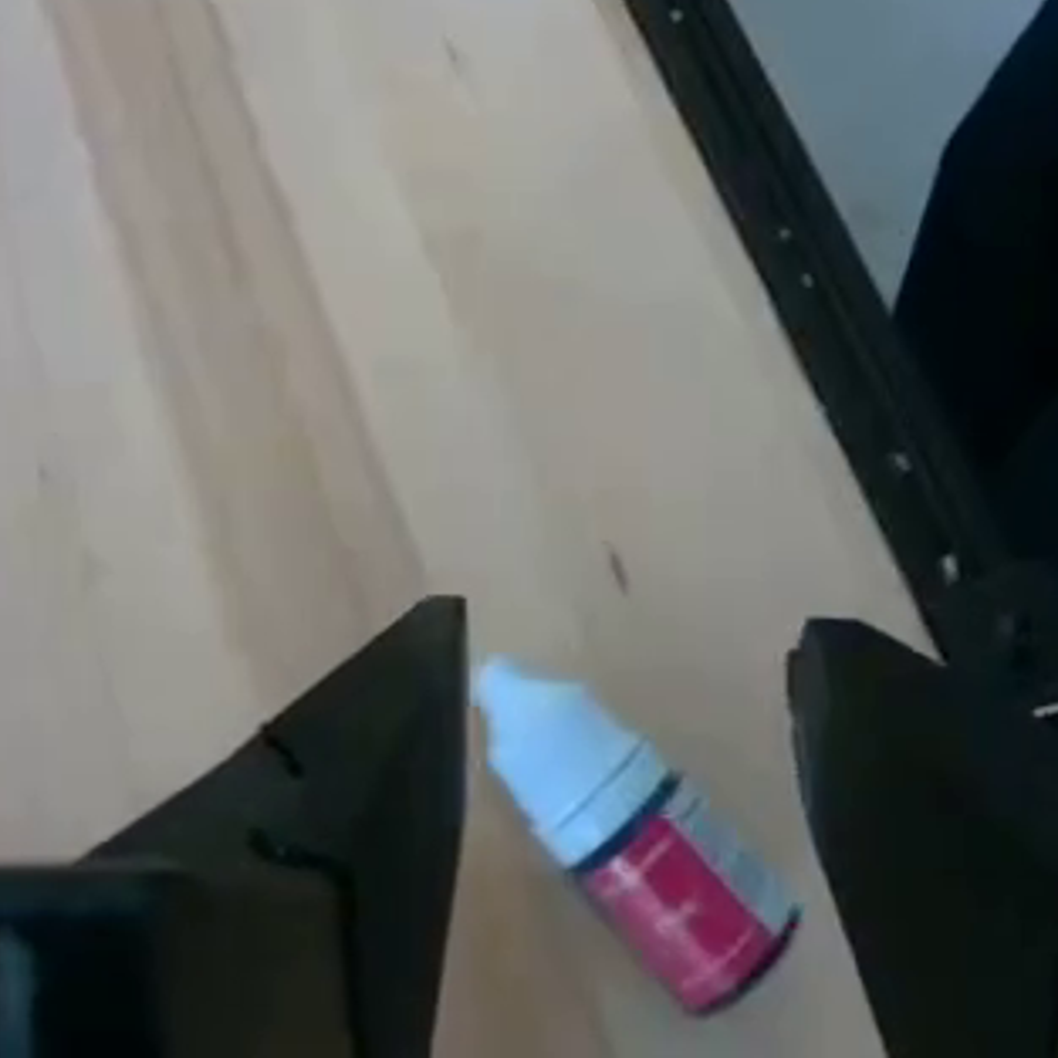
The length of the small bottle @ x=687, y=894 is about 5.0 cm.
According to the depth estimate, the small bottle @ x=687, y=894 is 12.9 cm from the camera.
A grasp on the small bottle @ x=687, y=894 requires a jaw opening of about 1.7 cm.
